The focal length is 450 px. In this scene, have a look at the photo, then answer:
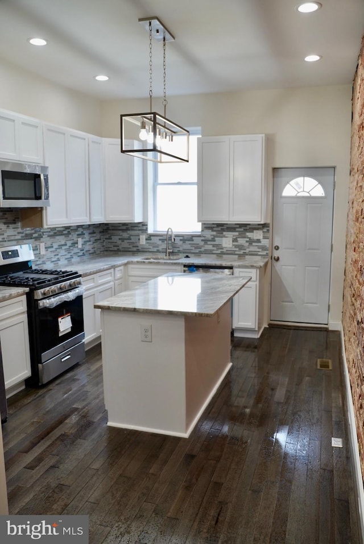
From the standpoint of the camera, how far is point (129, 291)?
340 centimetres

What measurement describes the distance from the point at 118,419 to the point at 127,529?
3.40 ft

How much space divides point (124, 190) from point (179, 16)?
269 centimetres

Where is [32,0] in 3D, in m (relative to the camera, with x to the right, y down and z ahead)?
(-0.95, -1.72, 2.84)

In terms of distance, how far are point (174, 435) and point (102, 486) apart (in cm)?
67

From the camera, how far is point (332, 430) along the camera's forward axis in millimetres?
3066

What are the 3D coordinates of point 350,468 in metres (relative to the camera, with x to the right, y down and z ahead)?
(0.99, 1.15, 2.62)

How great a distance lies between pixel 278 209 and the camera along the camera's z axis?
555 centimetres

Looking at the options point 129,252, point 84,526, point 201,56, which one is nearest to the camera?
point 84,526

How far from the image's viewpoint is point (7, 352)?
346cm

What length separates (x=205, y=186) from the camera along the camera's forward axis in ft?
17.7

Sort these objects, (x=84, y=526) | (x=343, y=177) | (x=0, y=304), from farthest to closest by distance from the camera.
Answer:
1. (x=343, y=177)
2. (x=0, y=304)
3. (x=84, y=526)

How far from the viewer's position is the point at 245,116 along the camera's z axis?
5371mm

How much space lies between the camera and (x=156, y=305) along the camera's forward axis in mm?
2898

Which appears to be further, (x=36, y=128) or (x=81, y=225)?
(x=81, y=225)

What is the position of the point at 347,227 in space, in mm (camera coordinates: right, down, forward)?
(1857, -505, 5039)

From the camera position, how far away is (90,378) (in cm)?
399

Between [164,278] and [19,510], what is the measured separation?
217 cm

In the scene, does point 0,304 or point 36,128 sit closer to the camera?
point 0,304

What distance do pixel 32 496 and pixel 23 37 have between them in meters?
3.25

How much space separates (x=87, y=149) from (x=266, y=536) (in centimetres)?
421

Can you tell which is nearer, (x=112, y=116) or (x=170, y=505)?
(x=170, y=505)

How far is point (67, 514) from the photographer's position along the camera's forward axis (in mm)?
2238
